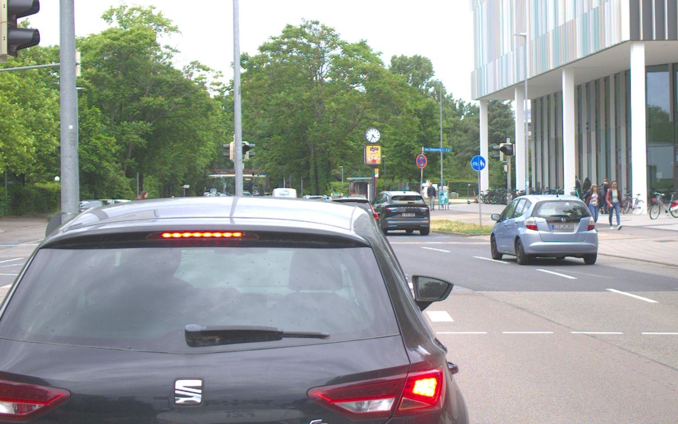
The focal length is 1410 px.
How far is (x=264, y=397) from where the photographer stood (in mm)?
4059

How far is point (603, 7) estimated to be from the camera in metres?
71.7

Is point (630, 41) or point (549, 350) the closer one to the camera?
point (549, 350)

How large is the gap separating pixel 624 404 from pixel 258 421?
614cm

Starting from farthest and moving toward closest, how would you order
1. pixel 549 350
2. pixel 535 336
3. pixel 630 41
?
pixel 630 41 → pixel 535 336 → pixel 549 350

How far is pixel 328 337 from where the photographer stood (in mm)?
4195

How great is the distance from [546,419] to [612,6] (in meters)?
63.0

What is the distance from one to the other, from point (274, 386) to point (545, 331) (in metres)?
11.3

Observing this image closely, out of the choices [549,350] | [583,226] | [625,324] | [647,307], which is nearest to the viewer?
[549,350]

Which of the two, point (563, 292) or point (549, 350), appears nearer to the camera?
point (549, 350)

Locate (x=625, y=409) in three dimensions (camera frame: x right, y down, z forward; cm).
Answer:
(196, 135, 965)

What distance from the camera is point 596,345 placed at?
13.6 metres

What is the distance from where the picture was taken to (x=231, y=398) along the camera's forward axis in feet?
13.2

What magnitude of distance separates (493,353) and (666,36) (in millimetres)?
55272

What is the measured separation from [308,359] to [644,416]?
5.71 m

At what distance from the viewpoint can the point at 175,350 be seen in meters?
4.17

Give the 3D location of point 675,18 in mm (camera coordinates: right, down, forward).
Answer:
(15738, -8977, 65695)

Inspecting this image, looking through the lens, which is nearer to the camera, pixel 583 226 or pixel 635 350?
pixel 635 350

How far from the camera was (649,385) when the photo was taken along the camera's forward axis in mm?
10819

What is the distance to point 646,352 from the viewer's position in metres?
13.0

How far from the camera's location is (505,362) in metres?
12.3

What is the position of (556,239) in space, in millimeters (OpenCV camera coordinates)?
(4440, 566, 28829)

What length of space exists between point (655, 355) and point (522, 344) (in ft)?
4.54
